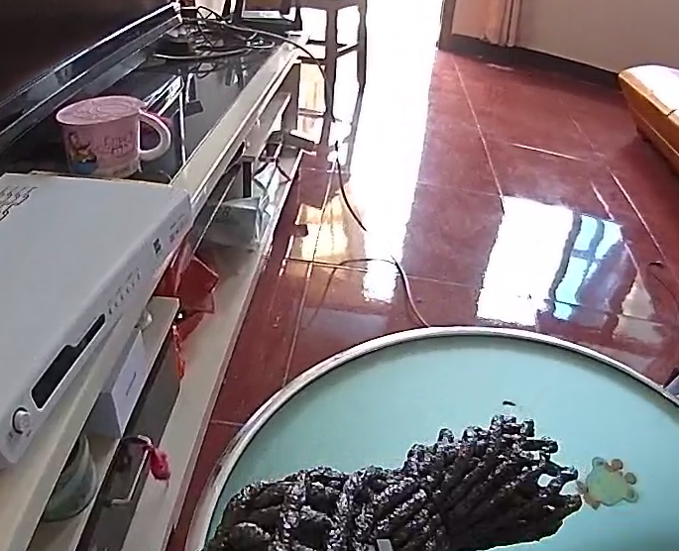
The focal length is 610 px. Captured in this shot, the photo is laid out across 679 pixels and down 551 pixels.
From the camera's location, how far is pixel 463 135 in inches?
87.55

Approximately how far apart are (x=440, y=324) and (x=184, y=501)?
67.7cm

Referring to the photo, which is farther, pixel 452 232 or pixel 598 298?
pixel 452 232

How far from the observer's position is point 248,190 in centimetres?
119.6

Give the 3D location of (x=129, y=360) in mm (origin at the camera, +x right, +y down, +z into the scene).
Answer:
(-209, 80, 581)

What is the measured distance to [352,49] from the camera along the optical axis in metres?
2.27

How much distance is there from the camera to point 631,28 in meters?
3.10

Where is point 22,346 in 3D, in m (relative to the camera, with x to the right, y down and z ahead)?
(-0.212, 0.040, 0.372)

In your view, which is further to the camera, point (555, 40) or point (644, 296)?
point (555, 40)

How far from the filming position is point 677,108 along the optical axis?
1.99 m

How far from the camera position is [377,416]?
0.733 ft

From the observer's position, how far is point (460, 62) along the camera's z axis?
10.314ft

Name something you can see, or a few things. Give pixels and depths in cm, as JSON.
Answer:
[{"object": "pale green basin", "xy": [673, 452], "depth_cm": 22.5}]

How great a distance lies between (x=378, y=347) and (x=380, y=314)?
105.1 centimetres

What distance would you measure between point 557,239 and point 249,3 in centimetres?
141.5

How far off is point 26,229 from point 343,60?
2094 millimetres

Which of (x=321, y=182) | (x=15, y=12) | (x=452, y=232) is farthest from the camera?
(x=321, y=182)

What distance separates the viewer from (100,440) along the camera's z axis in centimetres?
53.4
